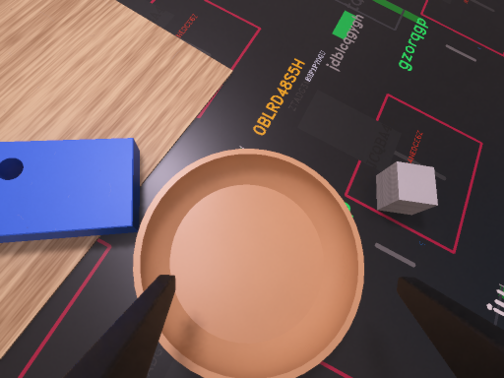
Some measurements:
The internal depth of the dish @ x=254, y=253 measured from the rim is 0.019 m.
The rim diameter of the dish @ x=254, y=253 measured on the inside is 0.111 m.
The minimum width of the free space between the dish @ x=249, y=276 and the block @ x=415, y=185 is 0.033 m.
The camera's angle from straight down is 20 deg.
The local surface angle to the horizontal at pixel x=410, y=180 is 0 deg.
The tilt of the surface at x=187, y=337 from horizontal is 51 deg.
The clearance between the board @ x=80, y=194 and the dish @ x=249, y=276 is 0.007 m.
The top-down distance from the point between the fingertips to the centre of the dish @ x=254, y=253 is 0.017 m.
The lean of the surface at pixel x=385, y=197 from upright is 0 deg.
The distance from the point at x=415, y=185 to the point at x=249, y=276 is 0.112 m.
